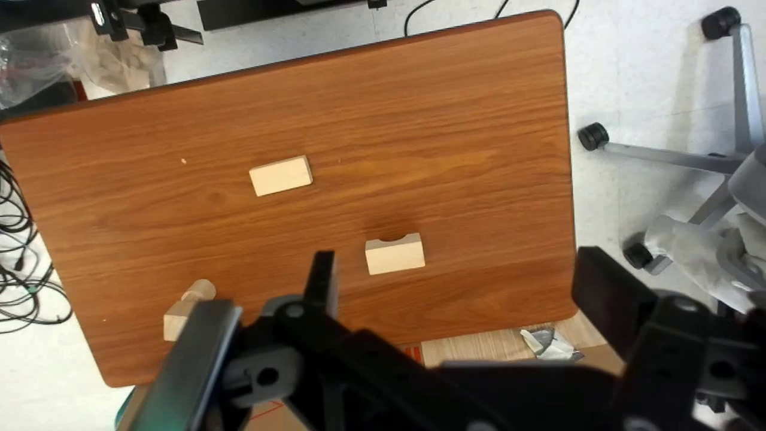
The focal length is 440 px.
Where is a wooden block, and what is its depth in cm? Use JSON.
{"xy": [283, 175], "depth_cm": 46.2}
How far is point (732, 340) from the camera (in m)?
0.111
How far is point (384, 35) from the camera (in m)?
1.052
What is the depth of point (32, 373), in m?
1.448
